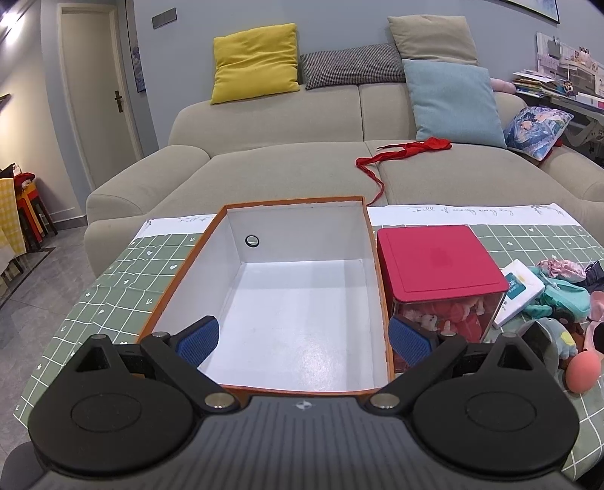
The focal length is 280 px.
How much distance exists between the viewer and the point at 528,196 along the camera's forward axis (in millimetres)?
596

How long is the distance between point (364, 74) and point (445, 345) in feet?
4.333

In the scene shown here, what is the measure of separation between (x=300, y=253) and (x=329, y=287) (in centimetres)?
8.0

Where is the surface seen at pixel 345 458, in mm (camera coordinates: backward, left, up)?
(-41, -8, -38)

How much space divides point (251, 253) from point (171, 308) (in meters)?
0.212

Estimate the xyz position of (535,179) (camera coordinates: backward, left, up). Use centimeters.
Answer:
(-67.4, -77.3, 23.7)

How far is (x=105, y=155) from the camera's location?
2.061m

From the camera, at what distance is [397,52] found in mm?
1051

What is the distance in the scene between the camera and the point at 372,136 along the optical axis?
1154mm

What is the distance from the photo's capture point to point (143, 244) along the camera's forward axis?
59.2cm

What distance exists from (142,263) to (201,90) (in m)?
1.229

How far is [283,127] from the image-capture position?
117.8cm

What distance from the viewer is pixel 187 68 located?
1234 mm

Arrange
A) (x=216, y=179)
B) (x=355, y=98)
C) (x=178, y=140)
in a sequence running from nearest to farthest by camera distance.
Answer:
(x=216, y=179)
(x=355, y=98)
(x=178, y=140)

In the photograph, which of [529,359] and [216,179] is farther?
[216,179]

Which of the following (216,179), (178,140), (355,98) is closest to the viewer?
(216,179)

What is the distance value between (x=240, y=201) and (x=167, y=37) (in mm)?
1311

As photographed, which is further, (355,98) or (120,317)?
(355,98)

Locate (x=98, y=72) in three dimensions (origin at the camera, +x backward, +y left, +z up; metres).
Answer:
(-1.742, 1.957, 1.712)

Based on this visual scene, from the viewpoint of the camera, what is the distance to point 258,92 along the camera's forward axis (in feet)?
3.773

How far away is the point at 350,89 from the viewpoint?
1.119 meters

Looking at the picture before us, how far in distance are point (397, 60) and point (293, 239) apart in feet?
3.777
